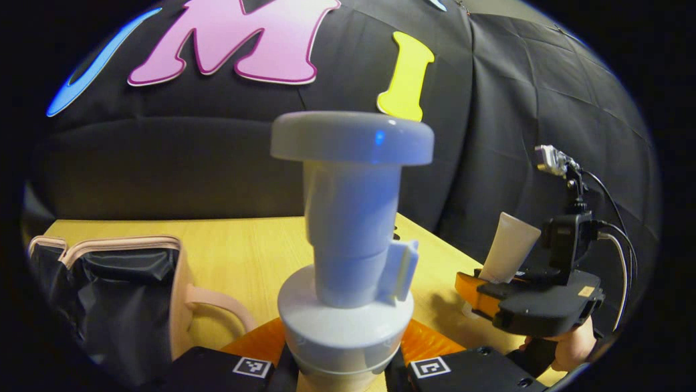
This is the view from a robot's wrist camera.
Kindly provide the distance between the white pump bottle near (349, 249) and the tube near (507, 245). [cm] -> 24.9 cm
Kindly provide the distance between the wooden table near (237, 262) and pixel (366, 317). [cm] -> 30.8 cm
Kindly provide the distance between pixel (438, 223) and pixel (473, 92). [cm] -> 59.8 cm
